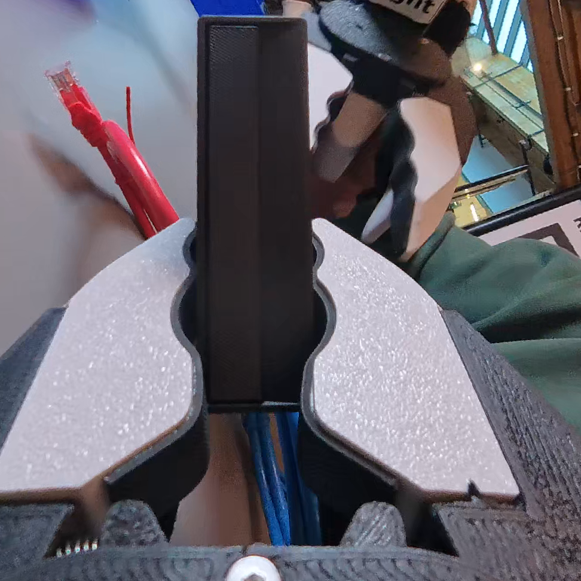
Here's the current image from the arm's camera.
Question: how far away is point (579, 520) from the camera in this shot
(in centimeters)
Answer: 6.5 cm

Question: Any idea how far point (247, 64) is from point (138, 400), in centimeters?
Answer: 7.1 cm

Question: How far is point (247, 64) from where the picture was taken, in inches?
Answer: 3.9 in

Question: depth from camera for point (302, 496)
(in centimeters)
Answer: 28.8 cm

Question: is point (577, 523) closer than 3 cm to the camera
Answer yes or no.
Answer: no

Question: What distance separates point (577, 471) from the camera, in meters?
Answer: 0.071 m

